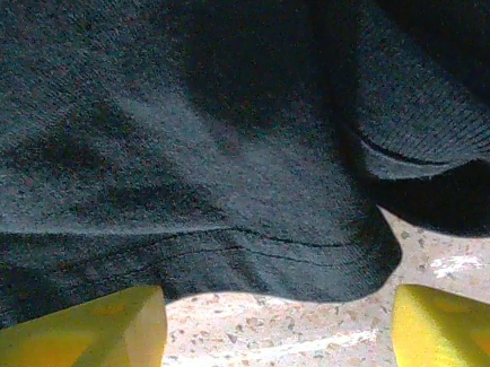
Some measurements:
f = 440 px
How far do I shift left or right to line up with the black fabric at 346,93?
right by 12 millimetres

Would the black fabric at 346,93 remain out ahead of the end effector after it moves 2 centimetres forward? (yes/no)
no

